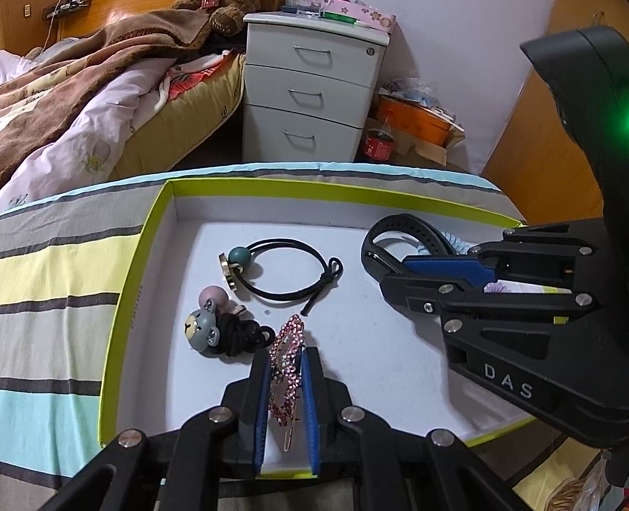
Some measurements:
Identify whichever of the surface at (443, 319) and the surface at (307, 278) lies farther from the camera.
Answer: The surface at (307, 278)
The surface at (164, 470) closer than the surface at (58, 161)? (Y/N)
Answer: Y
camera distance: the surface at (413, 215) less than the surface at (305, 325)? (Y/N)
Answer: N
depth of the surface at (76, 221)
Answer: About 6.5 inches
Next, the distance between the surface at (58, 161) and the surface at (305, 325).
Answer: About 17.1 inches
